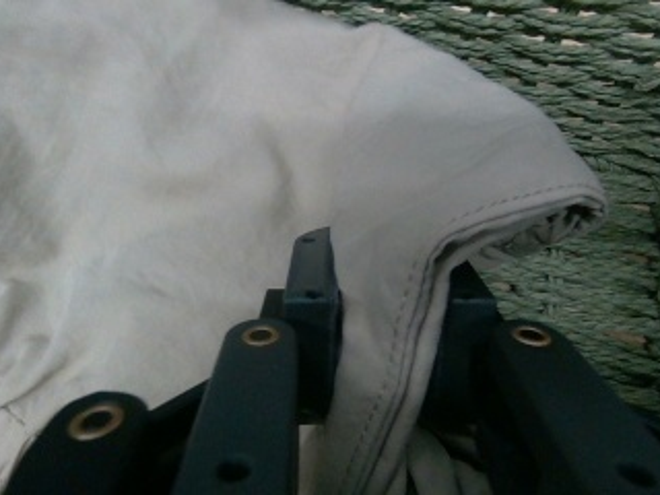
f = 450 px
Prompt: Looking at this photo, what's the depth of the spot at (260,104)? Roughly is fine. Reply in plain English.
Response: 129 mm or so.

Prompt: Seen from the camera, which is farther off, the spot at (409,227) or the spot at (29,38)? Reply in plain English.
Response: I'd go with the spot at (29,38).

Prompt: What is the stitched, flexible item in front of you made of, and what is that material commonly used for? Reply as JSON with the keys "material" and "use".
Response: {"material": "fabric", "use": "making clothes and other sewn items"}

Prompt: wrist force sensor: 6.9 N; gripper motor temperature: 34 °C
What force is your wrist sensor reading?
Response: 6.9 N

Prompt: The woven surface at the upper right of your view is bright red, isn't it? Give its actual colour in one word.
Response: Green

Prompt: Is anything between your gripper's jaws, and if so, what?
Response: Yes, a folded, stitched edge of pale fabric is between my jaws.

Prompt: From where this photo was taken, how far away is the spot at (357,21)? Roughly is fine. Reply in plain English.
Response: Looks like 143 mm.

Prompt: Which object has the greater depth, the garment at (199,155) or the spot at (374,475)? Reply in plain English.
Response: the garment at (199,155)

